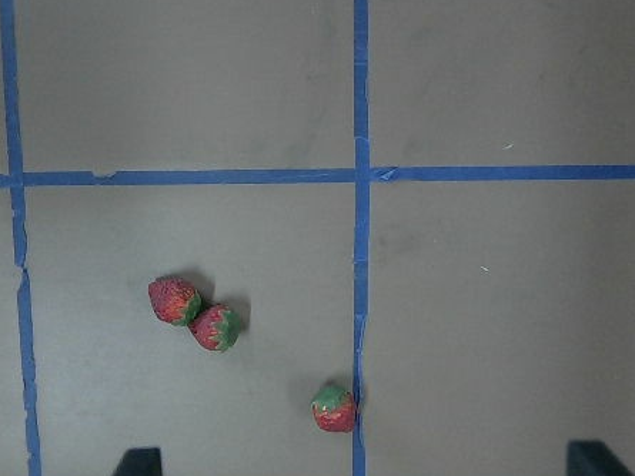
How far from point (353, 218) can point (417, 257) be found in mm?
53

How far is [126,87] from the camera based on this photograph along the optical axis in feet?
1.490

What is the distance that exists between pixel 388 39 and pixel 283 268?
0.576ft

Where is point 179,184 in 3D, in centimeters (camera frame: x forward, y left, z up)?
(46.4, 9.7, 3.8)

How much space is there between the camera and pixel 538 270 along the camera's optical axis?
47.5cm

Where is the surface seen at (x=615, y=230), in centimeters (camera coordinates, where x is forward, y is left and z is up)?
(47.1, -21.1, 0.6)

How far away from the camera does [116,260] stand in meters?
0.471

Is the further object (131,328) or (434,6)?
(131,328)

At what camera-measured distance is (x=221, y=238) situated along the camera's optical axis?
470mm

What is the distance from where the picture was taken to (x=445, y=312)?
0.479 meters

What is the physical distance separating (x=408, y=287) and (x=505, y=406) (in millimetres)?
115

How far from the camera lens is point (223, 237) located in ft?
1.541

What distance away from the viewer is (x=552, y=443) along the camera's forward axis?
493mm

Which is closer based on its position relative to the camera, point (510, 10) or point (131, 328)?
point (510, 10)

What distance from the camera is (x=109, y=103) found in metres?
0.455

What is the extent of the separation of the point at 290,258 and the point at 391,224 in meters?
0.076

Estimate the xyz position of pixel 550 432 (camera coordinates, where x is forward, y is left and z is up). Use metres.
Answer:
(0.492, -0.171, -0.143)

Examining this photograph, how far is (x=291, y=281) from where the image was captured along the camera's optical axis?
1.557ft

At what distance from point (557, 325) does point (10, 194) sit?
40.0cm

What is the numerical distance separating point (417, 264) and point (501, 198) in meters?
0.075

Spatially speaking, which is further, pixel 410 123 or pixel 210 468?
pixel 210 468
